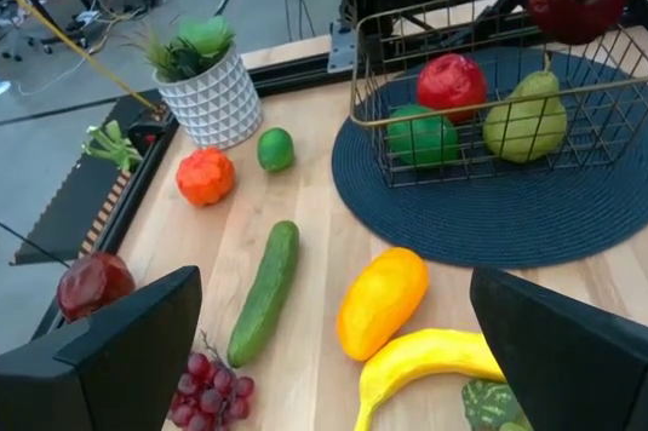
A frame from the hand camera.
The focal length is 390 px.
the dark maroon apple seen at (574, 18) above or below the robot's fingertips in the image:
above
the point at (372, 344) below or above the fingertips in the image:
below
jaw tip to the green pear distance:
14 inches
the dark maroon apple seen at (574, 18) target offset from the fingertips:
8 inches to the right, 4 inches up and 10 inches forward
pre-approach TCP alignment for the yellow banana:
3 inches to the right and 6 inches down
